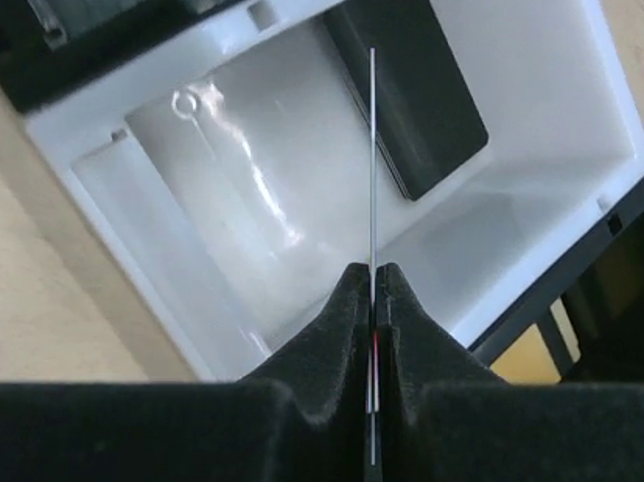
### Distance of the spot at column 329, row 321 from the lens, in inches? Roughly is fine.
4 inches

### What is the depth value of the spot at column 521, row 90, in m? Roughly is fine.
0.24 metres

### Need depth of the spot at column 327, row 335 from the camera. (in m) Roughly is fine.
0.10 metres

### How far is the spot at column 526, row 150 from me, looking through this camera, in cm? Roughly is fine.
26 centimetres

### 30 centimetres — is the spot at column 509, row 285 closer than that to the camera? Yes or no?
yes

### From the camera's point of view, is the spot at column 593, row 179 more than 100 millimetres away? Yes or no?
yes

